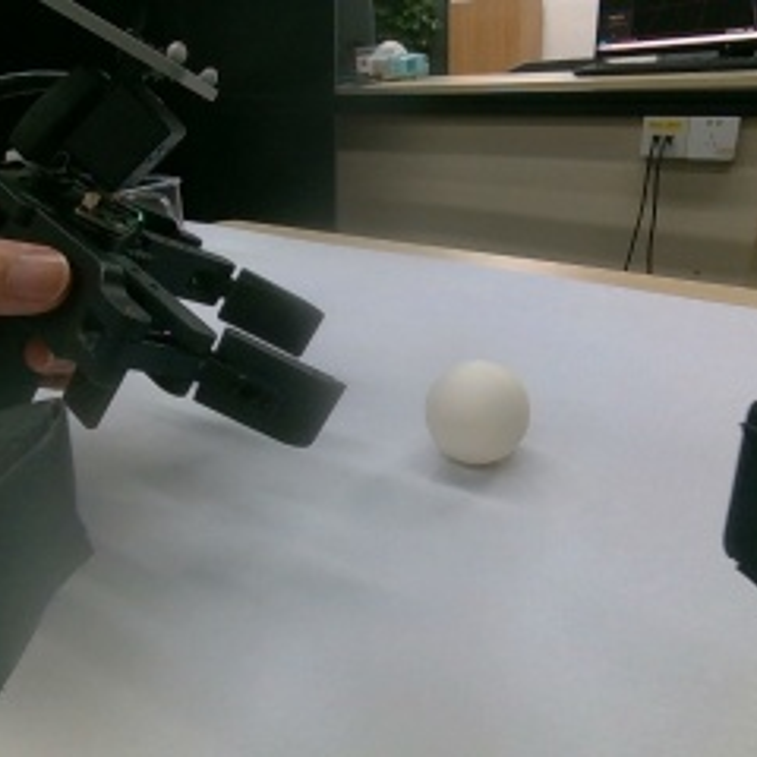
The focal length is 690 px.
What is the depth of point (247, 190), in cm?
124.1
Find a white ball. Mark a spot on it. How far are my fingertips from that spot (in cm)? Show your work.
Where the fingertips would meet: pixel (389, 430), depth ≈ 11.2 cm
White ball: pixel (477, 395), depth ≈ 25.1 cm
Ahead = object depth - fingertip depth = 25.1 - 11.2 = 13.9 cm
Right of the fingertips ≈ 4.3 cm
Down from the fingertips ≈ -0.2 cm
Straight-line distance = √(ahead² + right² + down²) = √(13.9² + 4.3² + (-0.2)²) = 14.6 cm
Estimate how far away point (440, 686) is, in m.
0.178
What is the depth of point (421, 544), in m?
0.229
